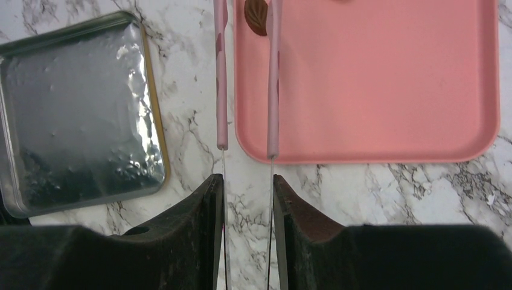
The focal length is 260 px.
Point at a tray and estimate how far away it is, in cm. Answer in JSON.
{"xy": [82, 144], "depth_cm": 27.1}
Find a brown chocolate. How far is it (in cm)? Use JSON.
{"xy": [256, 20], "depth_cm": 23.9}
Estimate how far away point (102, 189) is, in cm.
26.7
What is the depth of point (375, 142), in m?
0.23
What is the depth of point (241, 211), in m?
0.25
